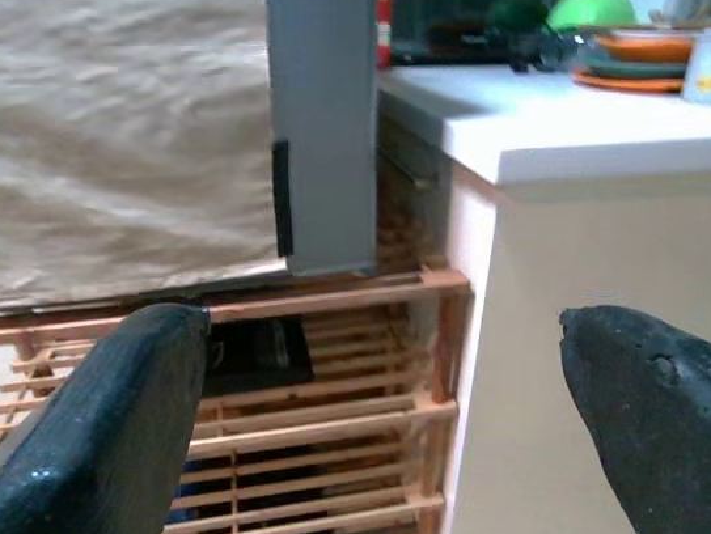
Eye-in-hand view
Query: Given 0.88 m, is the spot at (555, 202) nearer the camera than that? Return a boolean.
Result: true
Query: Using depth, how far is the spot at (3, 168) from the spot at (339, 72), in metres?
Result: 0.309
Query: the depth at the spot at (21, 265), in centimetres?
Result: 50.2
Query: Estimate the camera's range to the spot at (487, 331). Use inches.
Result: 23.2
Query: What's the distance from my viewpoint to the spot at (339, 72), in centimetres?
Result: 47.3
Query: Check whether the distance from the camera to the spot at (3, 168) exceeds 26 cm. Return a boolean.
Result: true
